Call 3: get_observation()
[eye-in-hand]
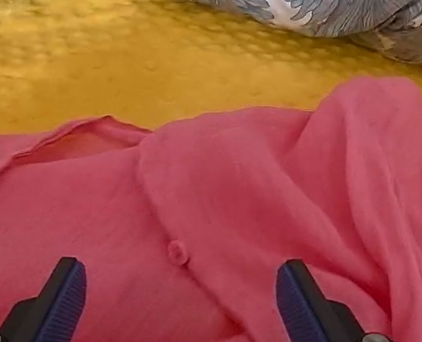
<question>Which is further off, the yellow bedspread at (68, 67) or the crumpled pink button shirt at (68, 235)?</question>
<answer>The yellow bedspread</answer>
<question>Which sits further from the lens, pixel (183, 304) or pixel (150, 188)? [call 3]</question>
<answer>Pixel (150, 188)</answer>
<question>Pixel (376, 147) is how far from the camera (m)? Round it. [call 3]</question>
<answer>0.19 m</answer>
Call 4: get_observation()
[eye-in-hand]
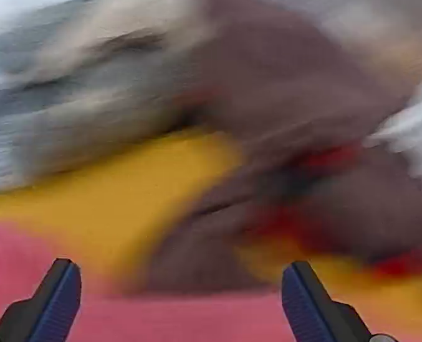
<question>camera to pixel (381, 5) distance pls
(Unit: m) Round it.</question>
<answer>0.89 m</answer>
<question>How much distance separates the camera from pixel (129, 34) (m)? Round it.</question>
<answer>0.56 m</answer>
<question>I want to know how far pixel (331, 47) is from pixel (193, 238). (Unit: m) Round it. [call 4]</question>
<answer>0.31 m</answer>
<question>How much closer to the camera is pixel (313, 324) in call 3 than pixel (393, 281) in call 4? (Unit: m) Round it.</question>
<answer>0.21 m</answer>
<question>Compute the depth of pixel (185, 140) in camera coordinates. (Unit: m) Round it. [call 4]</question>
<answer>0.56 m</answer>
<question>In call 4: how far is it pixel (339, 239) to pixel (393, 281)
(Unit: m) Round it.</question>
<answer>0.06 m</answer>
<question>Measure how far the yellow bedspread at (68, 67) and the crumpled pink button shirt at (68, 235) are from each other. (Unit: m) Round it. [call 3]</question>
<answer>0.16 m</answer>
